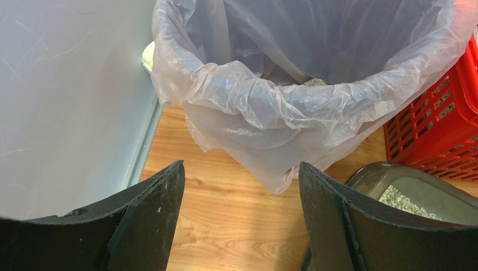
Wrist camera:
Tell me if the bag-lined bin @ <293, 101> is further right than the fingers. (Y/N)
Y.
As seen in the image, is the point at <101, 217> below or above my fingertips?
Below.
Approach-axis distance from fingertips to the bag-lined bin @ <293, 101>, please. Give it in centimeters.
3.2 centimeters.
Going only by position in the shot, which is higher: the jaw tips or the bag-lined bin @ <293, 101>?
The bag-lined bin @ <293, 101>.
